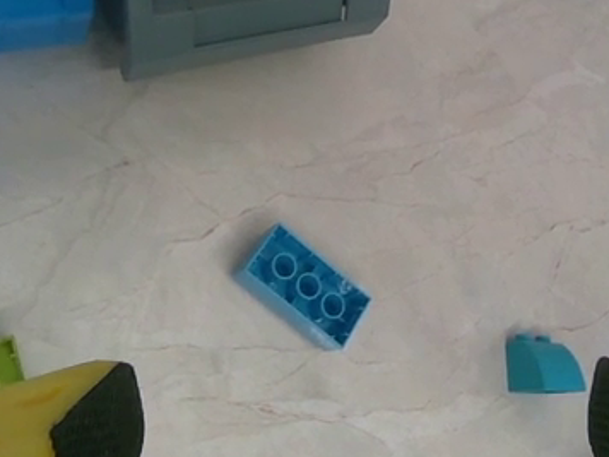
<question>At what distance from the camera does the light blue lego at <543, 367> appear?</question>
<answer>38.0 cm</answer>
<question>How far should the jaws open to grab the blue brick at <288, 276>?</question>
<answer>3.4 cm</answer>
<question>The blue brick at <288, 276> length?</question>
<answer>6.3 cm</answer>
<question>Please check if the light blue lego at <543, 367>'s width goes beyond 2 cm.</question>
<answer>Yes</answer>
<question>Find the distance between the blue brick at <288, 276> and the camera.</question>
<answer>33.4 cm</answer>
